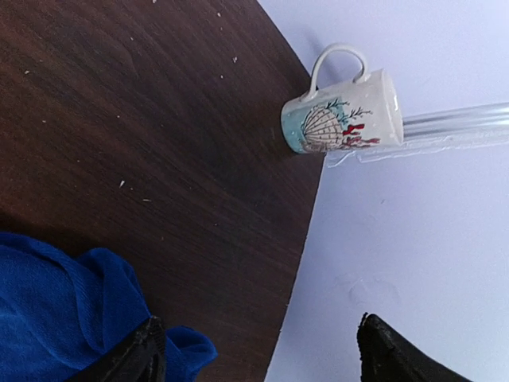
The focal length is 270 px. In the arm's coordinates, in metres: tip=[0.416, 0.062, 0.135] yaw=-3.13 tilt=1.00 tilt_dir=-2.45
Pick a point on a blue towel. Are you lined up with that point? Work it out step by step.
Blue towel: at (67, 309)
Where the gripper would land if lowered straight down: (133, 285)
Offset right in the picture ≈ -0.051 m
Offset up in the picture ≈ -0.008 m
Picture right, in the arm's axes = (cos(yaw), sin(yaw)) = (cos(-3.13), sin(-3.13)) = (-1.000, -0.012)
Picture up, in the arm's axes = (-sin(yaw), cos(yaw)) = (0.012, -1.000)
Move = offset right × picture right + offset up × picture up = -0.051 × (-1.000, -0.012) + (-0.008) × (0.012, -1.000) = (0.051, 0.009) m
Goal = tip + move = (0.416, 0.062) + (0.051, 0.009) = (0.467, 0.071) m
Length of the move = √(0.051² + 0.009²) = 0.052 m
Lined up (within 0.02 m)? 0.052 ≥ 0.02, so no
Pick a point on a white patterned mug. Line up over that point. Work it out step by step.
White patterned mug: at (354, 114)
Where the gripper would land if lowered straight down: (133, 285)
Offset right in the picture ≈ 0.186 m
Offset up in the picture ≈ 0.156 m
Picture right, in the arm's axes = (cos(yaw), sin(yaw)) = (cos(-3.13), sin(-3.13)) = (-1.000, -0.012)
Picture up, in the arm's axes = (-sin(yaw), cos(yaw)) = (0.012, -1.000)
Move = offset right × picture right + offset up × picture up = 0.186 × (-1.000, -0.012) + 0.156 × (0.012, -1.000) = (-0.184, -0.158) m
Goal = tip + move = (0.416, 0.062) + (-0.184, -0.158) = (0.232, -0.096) m
Length of the move = √((-0.184)² + (-0.158)²) = 0.243 m
Lined up already (within 0.02 m)? 0.243 ≥ 0.02, so no
